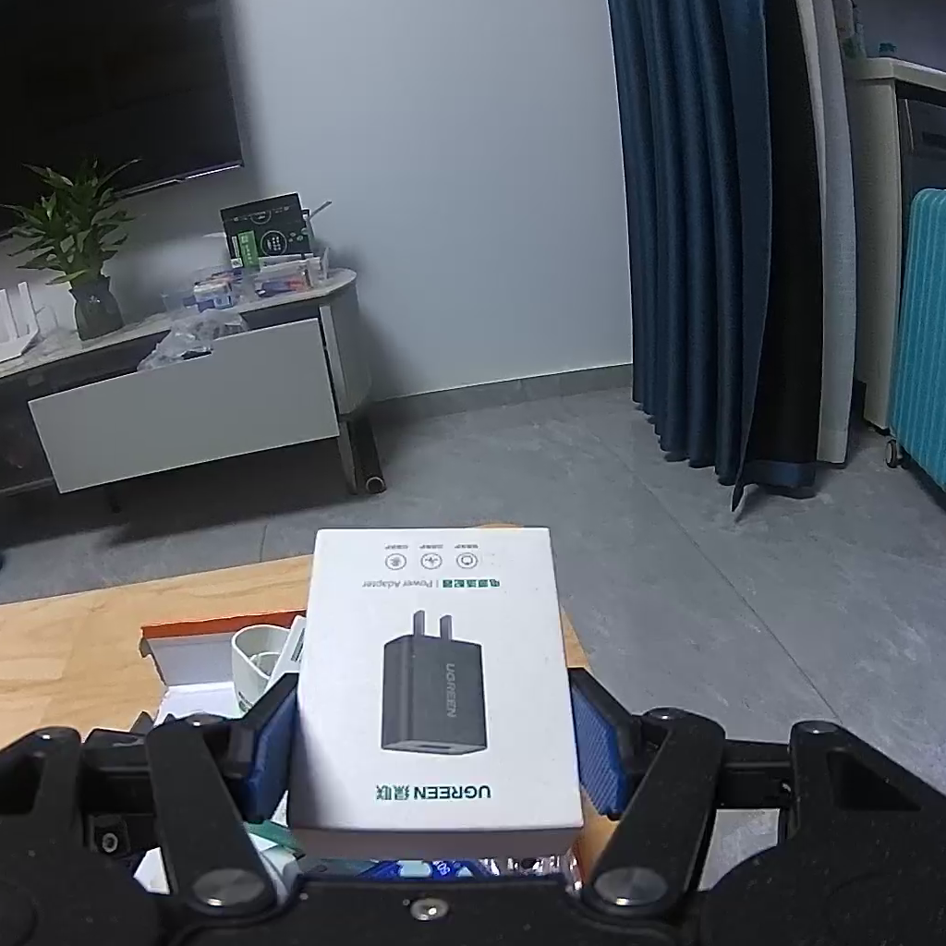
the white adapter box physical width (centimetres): 5.1
